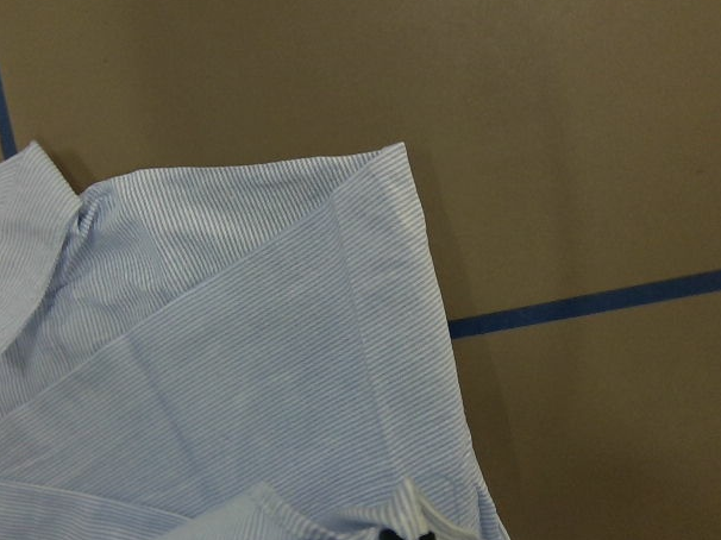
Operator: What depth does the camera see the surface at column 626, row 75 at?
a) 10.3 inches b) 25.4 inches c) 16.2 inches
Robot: a
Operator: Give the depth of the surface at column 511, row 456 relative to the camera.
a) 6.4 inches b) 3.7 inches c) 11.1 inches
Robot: c
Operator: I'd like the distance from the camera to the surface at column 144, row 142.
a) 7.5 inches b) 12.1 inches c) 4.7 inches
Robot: b
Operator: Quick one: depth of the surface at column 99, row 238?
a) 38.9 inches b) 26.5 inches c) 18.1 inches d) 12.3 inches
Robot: d
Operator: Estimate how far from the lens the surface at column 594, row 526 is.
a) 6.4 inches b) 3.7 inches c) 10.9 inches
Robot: c
